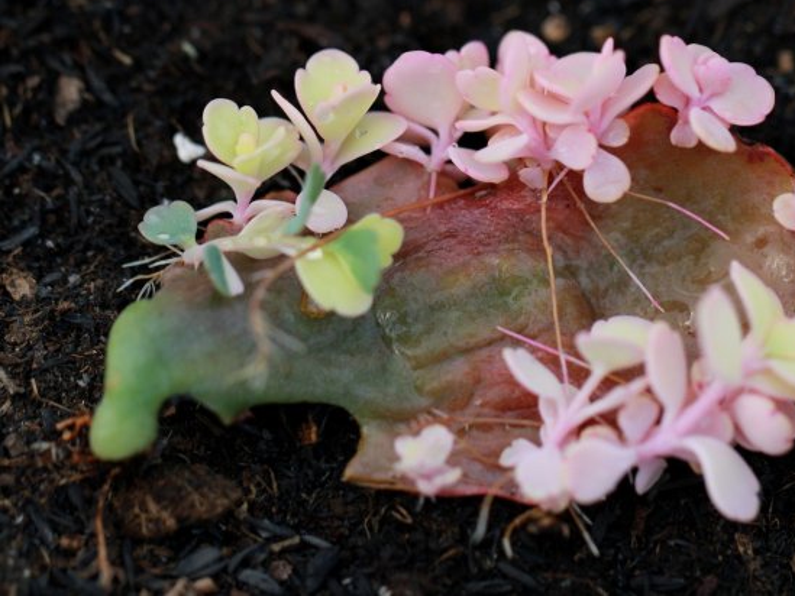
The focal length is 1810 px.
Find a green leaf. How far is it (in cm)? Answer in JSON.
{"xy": [351, 265], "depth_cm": 15.4}
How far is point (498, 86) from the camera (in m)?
0.167
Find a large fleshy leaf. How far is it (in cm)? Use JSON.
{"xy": [456, 304], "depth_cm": 16.8}
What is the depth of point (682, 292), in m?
0.171
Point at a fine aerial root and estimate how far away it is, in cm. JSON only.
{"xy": [552, 282], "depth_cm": 16.7}
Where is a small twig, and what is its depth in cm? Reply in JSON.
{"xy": [100, 534], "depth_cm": 15.8}
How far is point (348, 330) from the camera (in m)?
0.166
